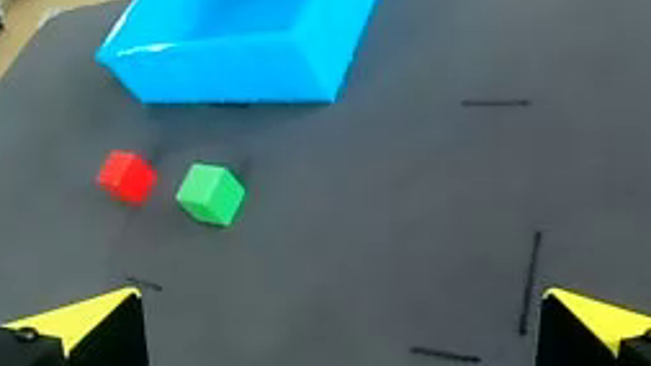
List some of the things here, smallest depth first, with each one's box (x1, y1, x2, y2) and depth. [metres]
1. green cube: [178, 162, 244, 227]; 0.351 m
2. red cube: [98, 152, 157, 204]; 0.403 m

